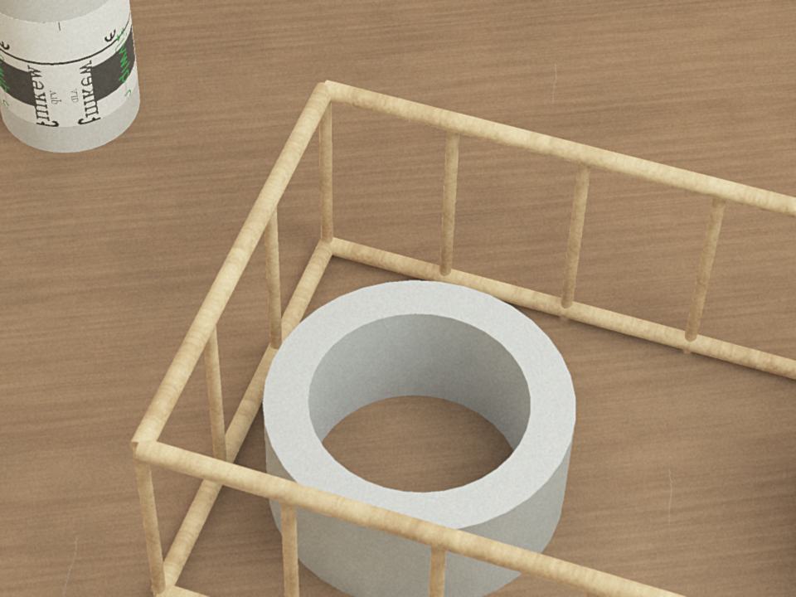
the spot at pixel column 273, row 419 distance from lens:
673 millimeters
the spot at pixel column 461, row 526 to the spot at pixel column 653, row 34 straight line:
304 millimeters
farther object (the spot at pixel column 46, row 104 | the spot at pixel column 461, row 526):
the spot at pixel column 46, row 104
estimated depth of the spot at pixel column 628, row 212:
801 millimeters
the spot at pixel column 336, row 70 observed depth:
850 millimeters
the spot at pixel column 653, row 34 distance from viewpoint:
868 millimeters
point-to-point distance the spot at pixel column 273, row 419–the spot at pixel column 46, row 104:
196 millimeters
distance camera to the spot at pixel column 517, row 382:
697 millimeters
